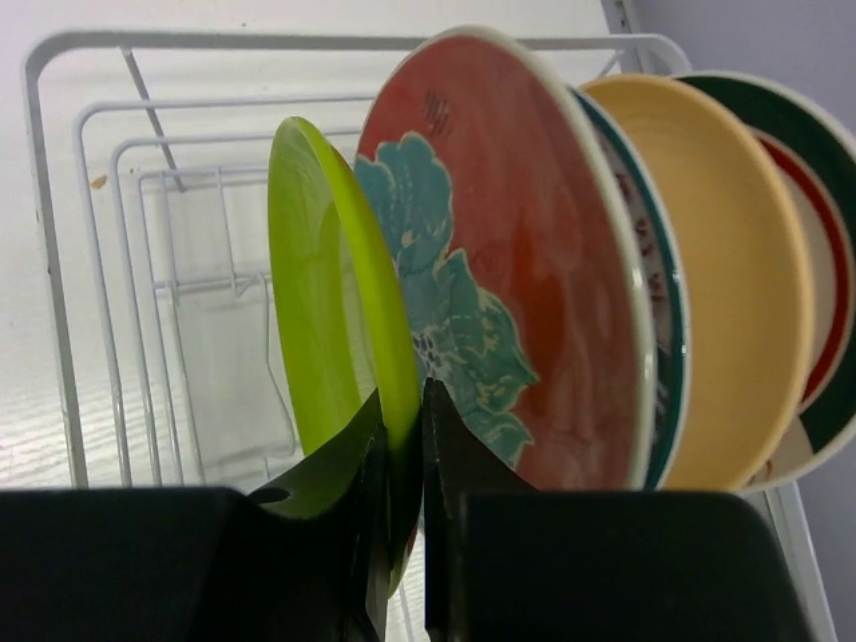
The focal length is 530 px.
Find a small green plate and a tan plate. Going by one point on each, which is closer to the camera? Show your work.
Small green plate: pixel (337, 294), depth ≈ 20.8 cm
Tan plate: pixel (741, 240), depth ≈ 18.7 cm
Comparison: 18.7 < 20.8
Closer to the camera: tan plate
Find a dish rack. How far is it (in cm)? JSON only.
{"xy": [174, 391], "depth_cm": 29.1}
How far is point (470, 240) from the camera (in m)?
0.21
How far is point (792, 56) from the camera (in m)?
0.36
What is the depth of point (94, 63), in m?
0.30
